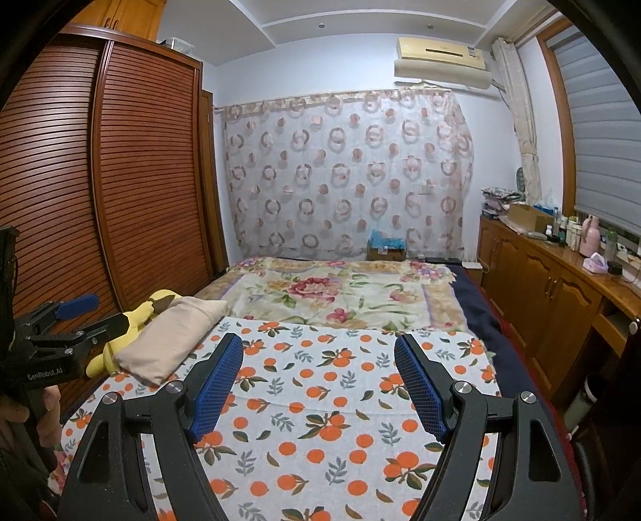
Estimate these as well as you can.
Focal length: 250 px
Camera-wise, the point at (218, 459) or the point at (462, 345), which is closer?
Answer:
point at (218, 459)
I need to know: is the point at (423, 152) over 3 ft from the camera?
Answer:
yep
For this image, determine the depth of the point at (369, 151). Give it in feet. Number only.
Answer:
6.2
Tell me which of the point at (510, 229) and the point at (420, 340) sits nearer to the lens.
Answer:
point at (420, 340)
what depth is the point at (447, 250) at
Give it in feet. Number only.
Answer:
6.6
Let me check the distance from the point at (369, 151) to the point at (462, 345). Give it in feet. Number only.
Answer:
6.3
